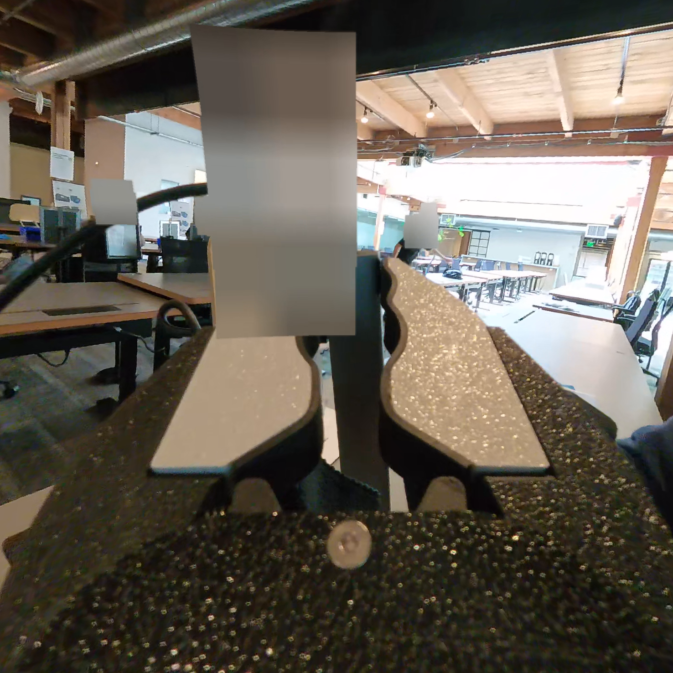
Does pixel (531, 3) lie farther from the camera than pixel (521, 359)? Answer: yes
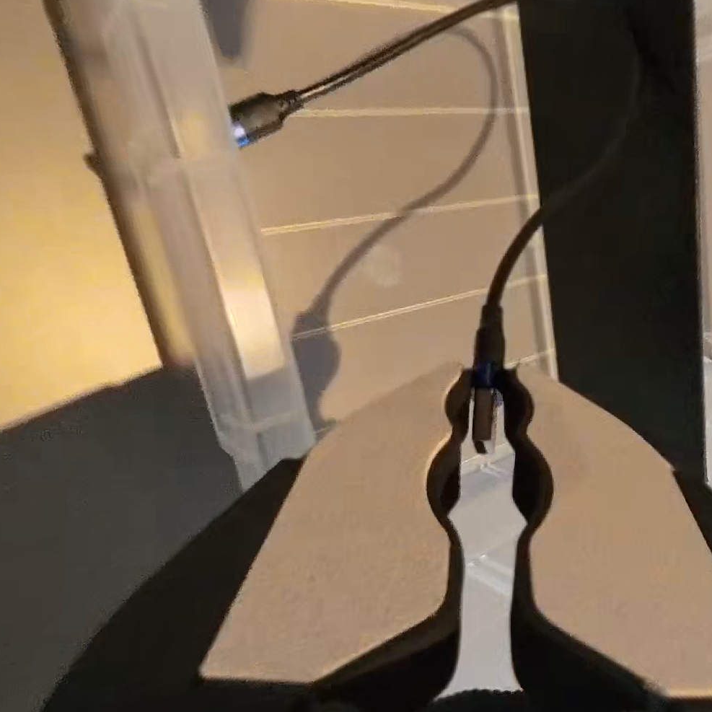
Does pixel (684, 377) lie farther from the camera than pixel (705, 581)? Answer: yes
